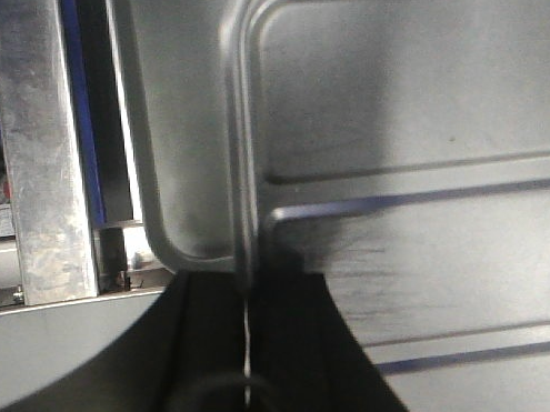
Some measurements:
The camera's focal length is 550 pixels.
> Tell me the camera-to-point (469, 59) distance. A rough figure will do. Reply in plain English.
About 13cm.
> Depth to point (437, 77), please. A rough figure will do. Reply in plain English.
Point (437, 77) sits about 13cm away.
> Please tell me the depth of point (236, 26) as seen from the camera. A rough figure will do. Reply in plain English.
It's about 12cm away.
